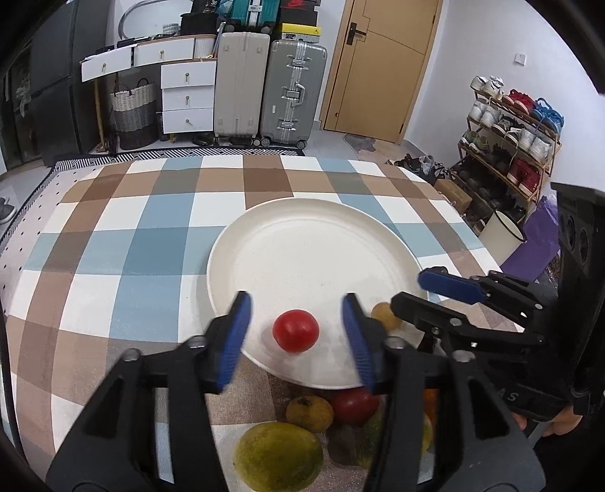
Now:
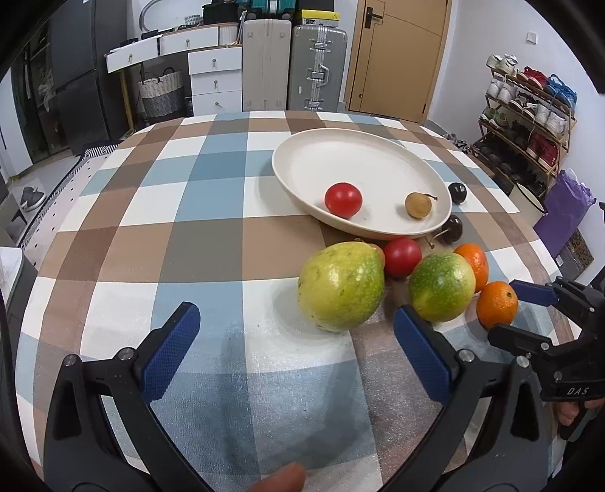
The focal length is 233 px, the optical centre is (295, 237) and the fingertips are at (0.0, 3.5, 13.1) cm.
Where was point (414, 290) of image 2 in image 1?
[360, 452]
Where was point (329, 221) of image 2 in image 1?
[274, 369]
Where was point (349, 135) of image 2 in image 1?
[313, 205]
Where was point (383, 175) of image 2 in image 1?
[350, 266]
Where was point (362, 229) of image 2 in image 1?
[311, 387]
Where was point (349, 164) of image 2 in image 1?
[309, 252]
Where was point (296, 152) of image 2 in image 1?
[244, 238]
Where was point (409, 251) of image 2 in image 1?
[363, 401]
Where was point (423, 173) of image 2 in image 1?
[396, 253]
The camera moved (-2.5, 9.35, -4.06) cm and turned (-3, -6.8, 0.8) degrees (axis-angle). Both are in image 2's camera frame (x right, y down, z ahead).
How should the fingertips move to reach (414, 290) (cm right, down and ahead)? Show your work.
In image 1: (360, 452)
Lens distortion: too large to triangulate
Estimated depth ≈ 13.9 cm
Right of the camera ≈ 7.9 cm
Down from the camera ≈ 3.5 cm
From the fingertips = (right, down, depth) - fingertips = (7.9, 3.5, 13.9) - (0.0, 3.5, 13.1) = (7.9, 0.0, 0.8) cm
Between the fingers? no
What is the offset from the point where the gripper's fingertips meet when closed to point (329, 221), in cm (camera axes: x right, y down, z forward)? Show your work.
In image 1: (274, 369)
Lens distortion: too large to triangulate
Estimated depth ≈ 18.2 cm
Right of the camera = (x - centre x) · depth / focal length = (329 - 295) · 18.2 / 233 = 2.7 cm
Down from the camera = (y - centre y) · depth / focal length = (221 - 237) · 18.2 / 233 = -1.2 cm
From the fingertips = (right, down, depth) - fingertips = (2.7, -1.2, 18.2) - (0.0, 3.5, 13.1) = (2.7, -4.7, 5.1) cm
Between the fingers? no
